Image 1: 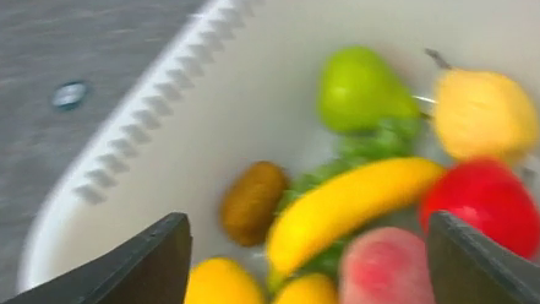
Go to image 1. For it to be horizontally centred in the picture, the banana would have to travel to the left.
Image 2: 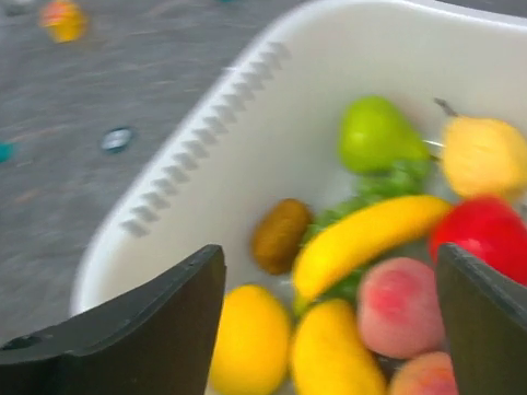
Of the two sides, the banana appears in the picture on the right.
